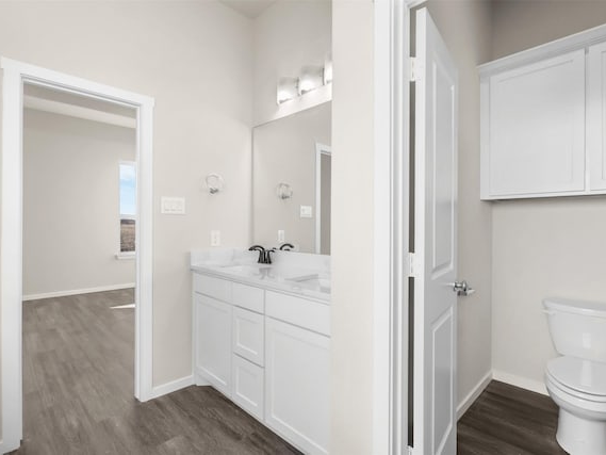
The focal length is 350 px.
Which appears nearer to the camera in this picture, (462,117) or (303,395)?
(303,395)

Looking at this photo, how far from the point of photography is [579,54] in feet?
6.61

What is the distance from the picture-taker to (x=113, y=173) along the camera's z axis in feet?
18.9

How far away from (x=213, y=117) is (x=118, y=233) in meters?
4.04

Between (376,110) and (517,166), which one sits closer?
(376,110)

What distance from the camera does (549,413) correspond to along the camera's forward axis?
82.7 inches

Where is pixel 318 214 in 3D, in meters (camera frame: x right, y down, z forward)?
(0.11, -0.09, 2.38)

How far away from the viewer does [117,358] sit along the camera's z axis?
298 cm

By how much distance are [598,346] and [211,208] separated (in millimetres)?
2629

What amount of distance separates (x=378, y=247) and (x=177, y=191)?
1.74 m

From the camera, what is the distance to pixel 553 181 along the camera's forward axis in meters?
2.13

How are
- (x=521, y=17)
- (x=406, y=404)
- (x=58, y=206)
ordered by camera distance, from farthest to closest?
(x=58, y=206)
(x=521, y=17)
(x=406, y=404)

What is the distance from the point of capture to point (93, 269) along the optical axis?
558cm

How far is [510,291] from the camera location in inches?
98.0

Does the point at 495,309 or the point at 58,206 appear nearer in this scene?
the point at 495,309

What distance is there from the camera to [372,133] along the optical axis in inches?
49.5

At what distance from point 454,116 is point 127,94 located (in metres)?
1.96

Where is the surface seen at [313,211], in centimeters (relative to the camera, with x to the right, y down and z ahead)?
(7, -11, 241)

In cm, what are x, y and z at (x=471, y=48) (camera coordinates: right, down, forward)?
(107, -114, 219)

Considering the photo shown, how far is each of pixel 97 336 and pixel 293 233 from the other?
2419 millimetres

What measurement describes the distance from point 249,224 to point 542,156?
2.16 meters

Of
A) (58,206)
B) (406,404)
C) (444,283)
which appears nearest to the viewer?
(406,404)

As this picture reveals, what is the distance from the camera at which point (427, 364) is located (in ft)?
4.11
